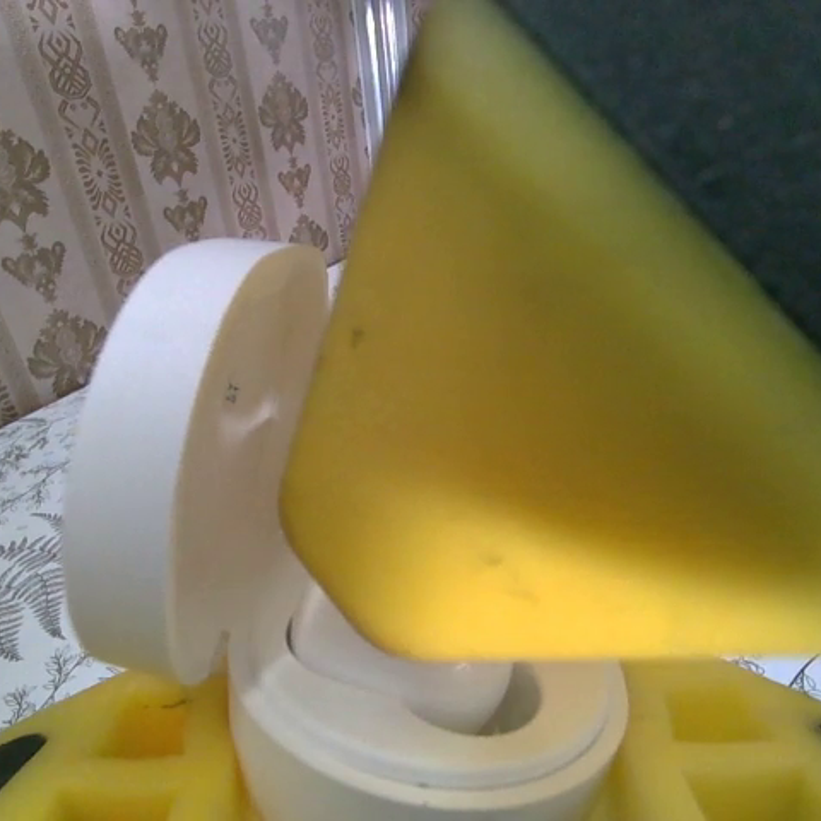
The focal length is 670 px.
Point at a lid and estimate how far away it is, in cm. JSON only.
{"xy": [175, 543], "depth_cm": 4.7}
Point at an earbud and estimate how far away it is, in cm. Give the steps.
Pixel: (455, 696)
Endpoints: (293, 622), (497, 705)
Size in the image = √((497 − 293)² + (705 − 622)²) = 220 px
True size ≈ 2.0 cm
Distance = focal length × true size ÷ size in the image = 670 × 2.0 ÷ 220 = 6.1 cm
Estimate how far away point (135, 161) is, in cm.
53.5
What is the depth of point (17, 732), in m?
0.062
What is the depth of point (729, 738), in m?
0.067
